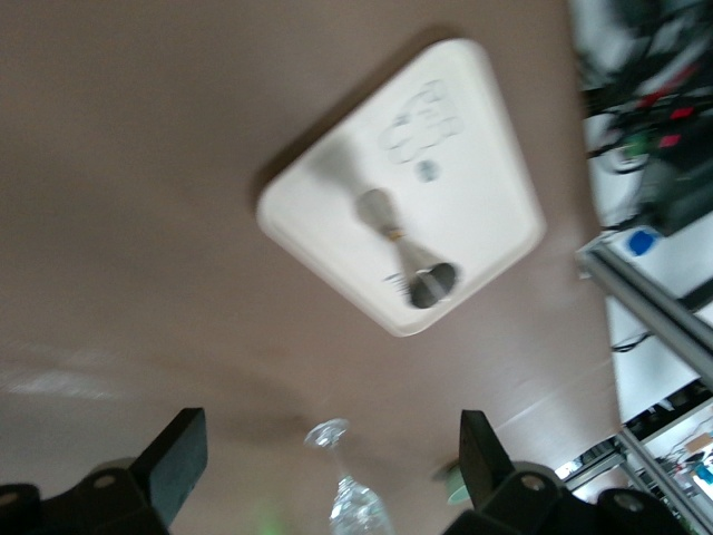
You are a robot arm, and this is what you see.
how far away is the surface at (390,216) from the camera in this shot
=> 42.6 centimeters
Is the surface at (85,51) more in the foreground than the surface at (310,213)?
=> Yep
Where along the depth axis is the surface at (245,198), counting from the camera?
=> 35.3 centimeters
Report the point-to-point distance between the surface at (524,105) and the surface at (245,198).
=> 26.8 centimeters
Which is further off, the surface at (524,105) or the surface at (403,78)?
=> The surface at (524,105)
